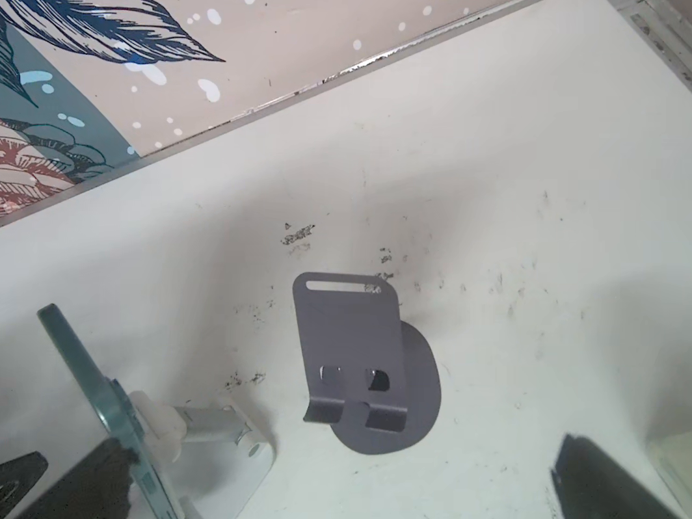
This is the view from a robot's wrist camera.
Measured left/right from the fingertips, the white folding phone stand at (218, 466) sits 0.089 m left.
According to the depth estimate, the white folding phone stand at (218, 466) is 0.302 m from the camera.
